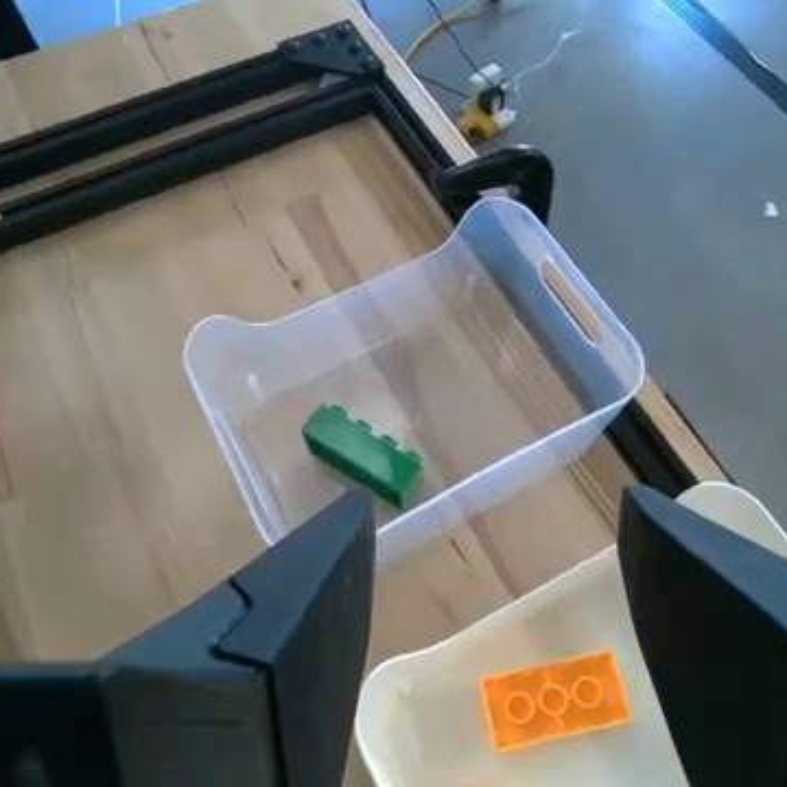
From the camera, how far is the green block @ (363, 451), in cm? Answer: 36.6 centimeters
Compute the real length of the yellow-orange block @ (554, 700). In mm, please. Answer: 65 millimeters
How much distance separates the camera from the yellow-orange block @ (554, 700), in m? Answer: 0.324 meters
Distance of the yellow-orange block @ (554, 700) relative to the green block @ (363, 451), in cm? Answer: 14.9 centimeters
